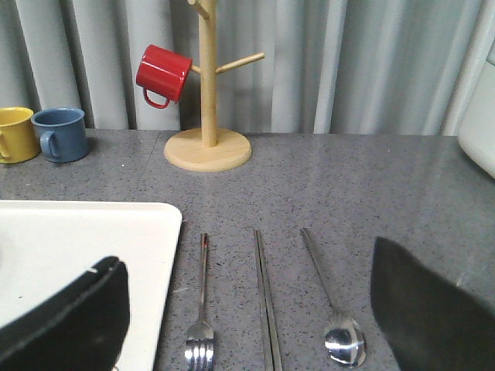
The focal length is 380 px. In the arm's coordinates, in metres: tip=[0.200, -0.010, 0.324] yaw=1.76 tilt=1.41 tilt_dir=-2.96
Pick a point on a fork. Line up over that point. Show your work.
Fork: at (198, 353)
Spot straight below the gripper: below the picture
Offset right in the picture ≈ -0.048 m
Offset up in the picture ≈ 0.124 m
Picture right, in the arm's axes = (cos(yaw), sin(yaw)) = (cos(1.76), sin(1.76)) = (-0.188, 0.982)
Picture up, in the arm's axes = (-sin(yaw), cos(yaw)) = (-0.982, -0.188)
Move = offset right × picture right + offset up × picture up = -0.048 × (-0.188, 0.982) + 0.124 × (-0.982, -0.188) = (-0.113, -0.070) m
Target = tip + move = (0.200, -0.010) + (-0.113, -0.070) = (0.087, -0.080) m
Length of the move = √((-0.113)² + (-0.070)²) = 0.133 m
Already lined up (within 0.02 m)? 0.133 ≥ 0.02, so no
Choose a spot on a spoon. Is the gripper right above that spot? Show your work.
Spoon: at (344, 336)
Spot straight below the gripper: below the picture
Offset right in the picture ≈ 0.082 m
Offset up in the picture ≈ 0.145 m
Picture right, in the arm's axes = (cos(yaw), sin(yaw)) = (cos(1.76), sin(1.76)) = (-0.188, 0.982)
Picture up, in the arm's axes = (-sin(yaw), cos(yaw)) = (-0.982, -0.188)
Move = offset right × picture right + offset up × picture up = 0.082 × (-0.188, 0.982) + 0.145 × (-0.982, -0.188) = (-0.158, 0.053) m
Target = tip + move = (0.200, -0.010) + (-0.158, 0.053) = (0.042, 0.043) m
Length of the move = √((-0.158)² + 0.053²) = 0.167 m
Lined up (within 0.02 m)? 0.167 ≥ 0.02, so no
